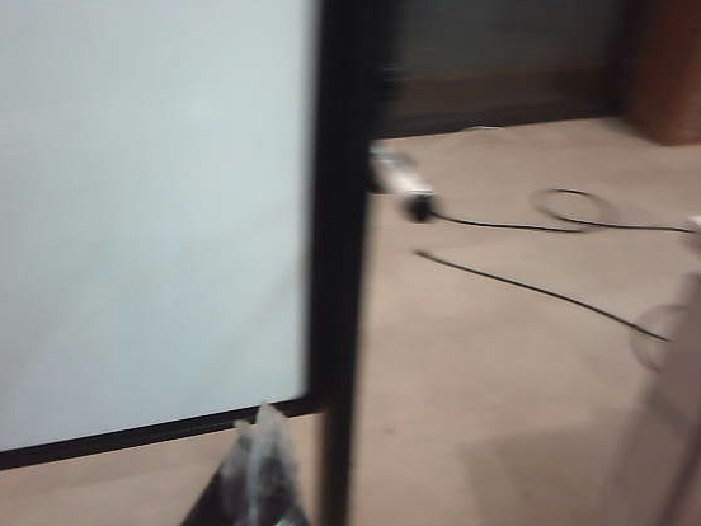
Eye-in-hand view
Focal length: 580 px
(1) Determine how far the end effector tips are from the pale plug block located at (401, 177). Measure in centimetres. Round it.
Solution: Looks like 22 centimetres.
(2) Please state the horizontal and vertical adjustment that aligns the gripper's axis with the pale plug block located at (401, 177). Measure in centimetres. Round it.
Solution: Shift 5 centimetres to the right and 5 centimetres down.
